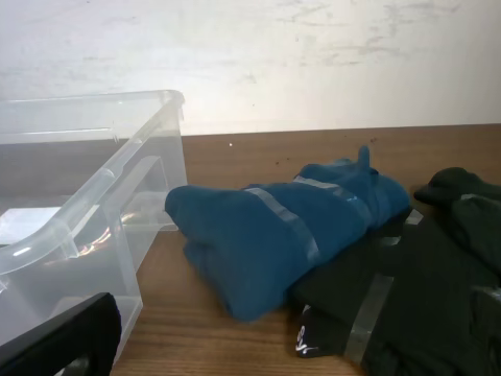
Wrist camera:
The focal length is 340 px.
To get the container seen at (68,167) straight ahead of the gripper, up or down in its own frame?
down

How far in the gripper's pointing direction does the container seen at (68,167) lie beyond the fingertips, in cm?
30.5

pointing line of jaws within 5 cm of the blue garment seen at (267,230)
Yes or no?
No

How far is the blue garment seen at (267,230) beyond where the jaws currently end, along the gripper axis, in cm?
15.5

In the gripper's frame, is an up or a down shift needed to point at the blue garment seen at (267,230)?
down

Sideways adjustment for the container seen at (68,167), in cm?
left by 25.8

